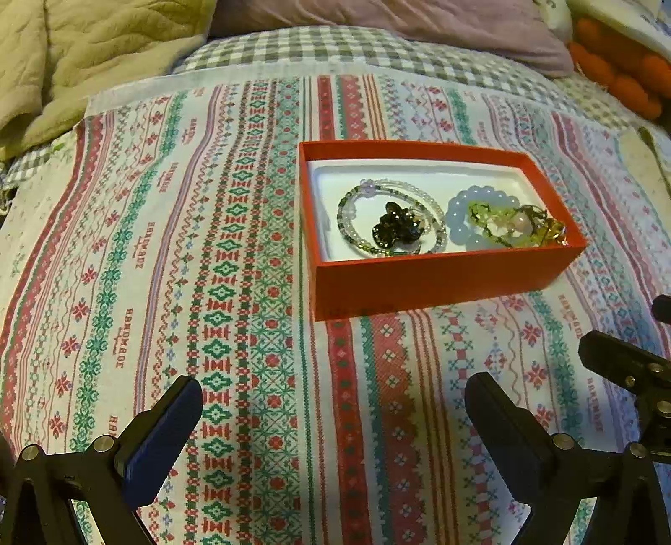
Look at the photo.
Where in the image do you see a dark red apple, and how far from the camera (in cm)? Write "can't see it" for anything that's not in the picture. can't see it
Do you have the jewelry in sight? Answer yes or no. Yes.
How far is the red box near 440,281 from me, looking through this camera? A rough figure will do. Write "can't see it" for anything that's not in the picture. About 17 cm.
